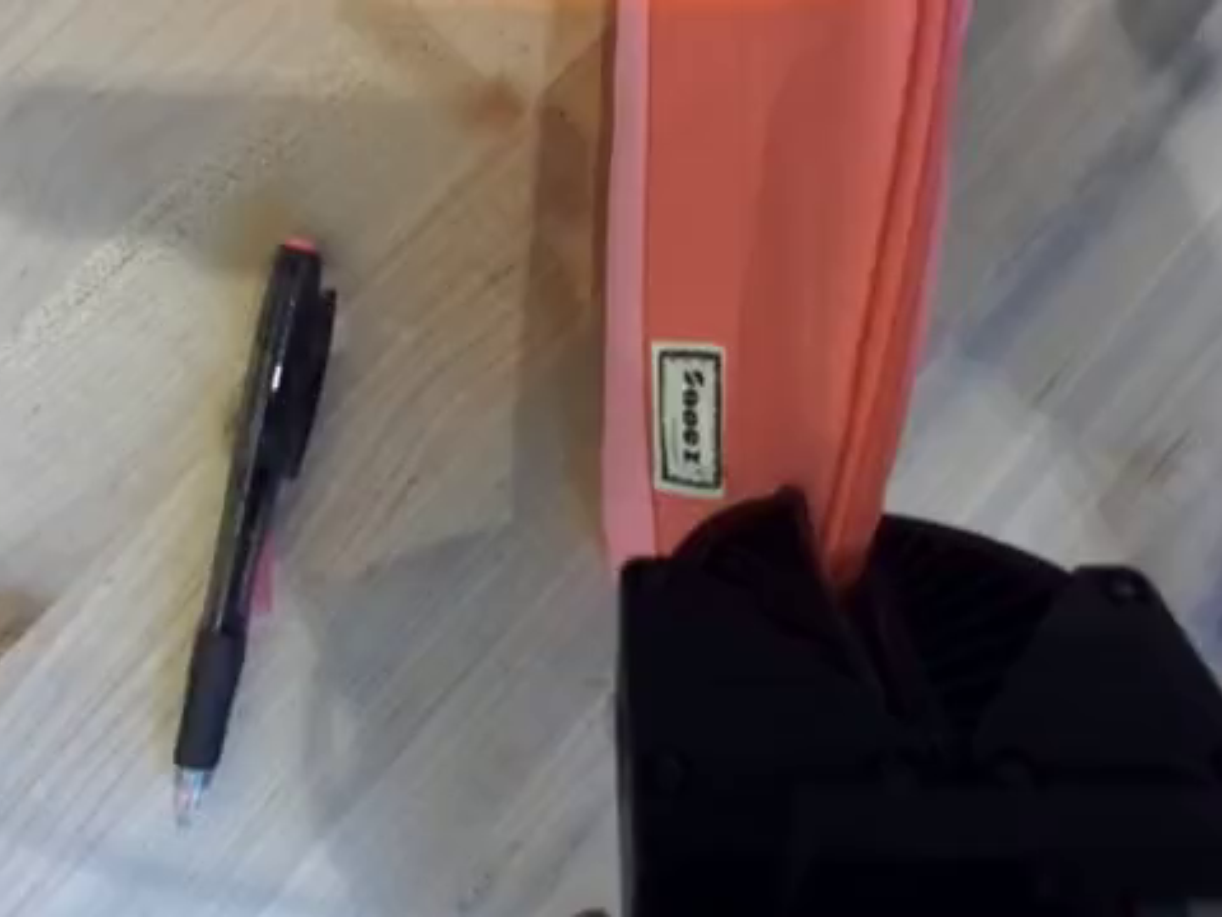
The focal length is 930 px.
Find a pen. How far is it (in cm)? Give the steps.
Position in the image: (248, 561)
Edge pixels: (199, 804), (312, 242)
Size in pixels = sqrt((312 - 199)^2 + (804 - 242)^2) = 573 px
True size: about 14.2 cm
Depth = focal length * true size / size in pixels = 930 * 14.2 / 573 = 23.0 cm
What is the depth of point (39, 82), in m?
0.201
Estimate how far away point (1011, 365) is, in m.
0.310
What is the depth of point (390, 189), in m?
0.230
